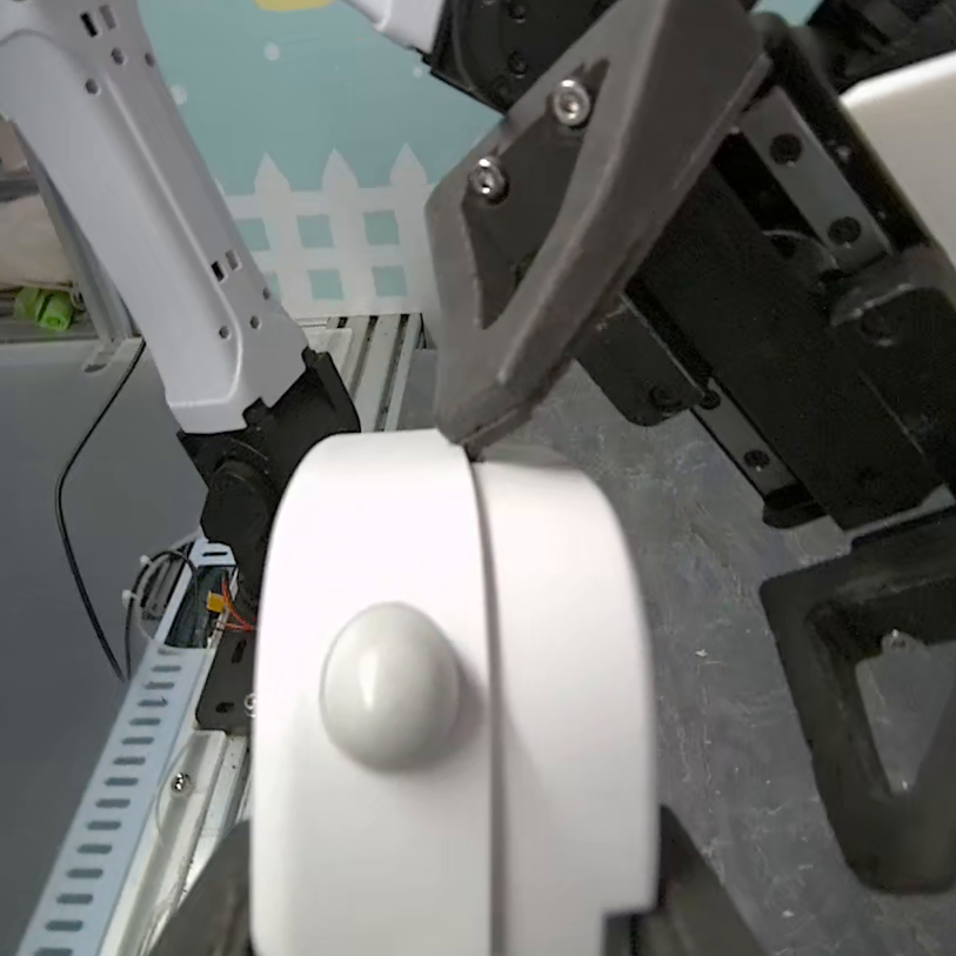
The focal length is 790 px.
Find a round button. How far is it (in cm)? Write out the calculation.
Position in the image: (389, 683)
Endpoints: (321, 680), (462, 695)
Size in the image = sqrt((462 - 321)^2 + (695 - 680)^2) = 142 px
Real size ≈ 1.3 cm
Distance from the camera = focal length * real size / size in the image = 790 * 1.3 / 142 = 7.2 cm
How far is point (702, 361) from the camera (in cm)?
16.3
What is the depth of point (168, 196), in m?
0.343
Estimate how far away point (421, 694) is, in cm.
7.1
